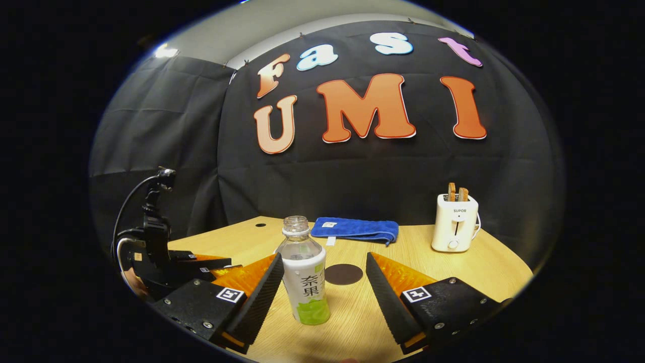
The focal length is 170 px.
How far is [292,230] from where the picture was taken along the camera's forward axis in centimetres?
15.6

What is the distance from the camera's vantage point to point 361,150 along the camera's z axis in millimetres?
532

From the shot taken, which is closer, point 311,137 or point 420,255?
point 420,255

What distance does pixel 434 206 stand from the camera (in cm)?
45.5

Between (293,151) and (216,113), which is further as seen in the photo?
(216,113)

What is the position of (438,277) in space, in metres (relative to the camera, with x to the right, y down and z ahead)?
(0.245, 0.221, 0.221)

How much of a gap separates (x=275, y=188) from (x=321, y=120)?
0.40 metres

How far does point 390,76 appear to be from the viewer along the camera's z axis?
0.42m

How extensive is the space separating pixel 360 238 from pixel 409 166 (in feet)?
1.00

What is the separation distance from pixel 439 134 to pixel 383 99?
0.757 ft

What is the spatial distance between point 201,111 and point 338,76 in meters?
0.96

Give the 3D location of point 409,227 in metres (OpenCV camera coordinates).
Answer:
(0.314, 0.172, 0.514)

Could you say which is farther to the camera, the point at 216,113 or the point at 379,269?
the point at 216,113

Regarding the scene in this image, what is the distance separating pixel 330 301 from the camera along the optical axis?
0.720 feet

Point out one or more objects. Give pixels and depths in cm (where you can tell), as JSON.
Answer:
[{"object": "capless water bottle", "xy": [305, 283]}, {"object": "white toaster", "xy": [455, 222], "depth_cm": 27.4}, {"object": "dark round coaster", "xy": [343, 273], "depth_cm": 30.7}]

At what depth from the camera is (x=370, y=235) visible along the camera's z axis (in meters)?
0.46

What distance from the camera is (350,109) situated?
1.690ft

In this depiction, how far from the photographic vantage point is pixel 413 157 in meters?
0.46
